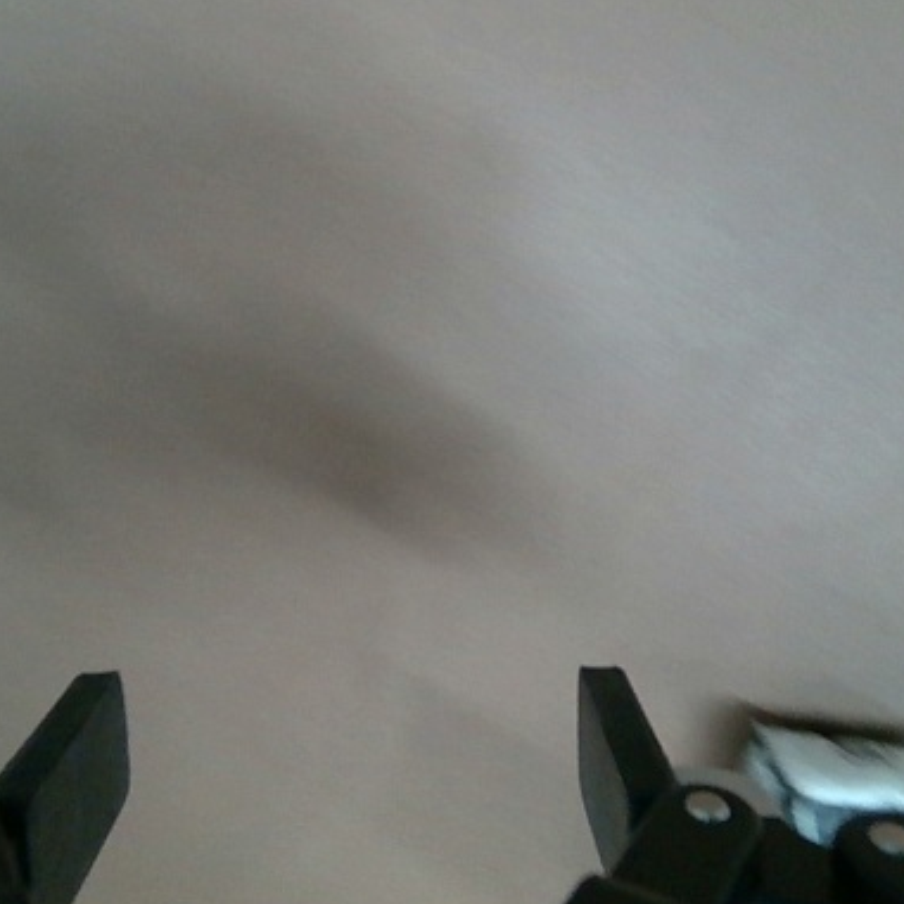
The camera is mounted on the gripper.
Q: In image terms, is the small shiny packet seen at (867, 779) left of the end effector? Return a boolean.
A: False
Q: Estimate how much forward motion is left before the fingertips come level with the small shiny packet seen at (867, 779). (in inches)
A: 1.7 inches
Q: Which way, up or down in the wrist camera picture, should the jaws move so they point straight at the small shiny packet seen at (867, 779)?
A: Down
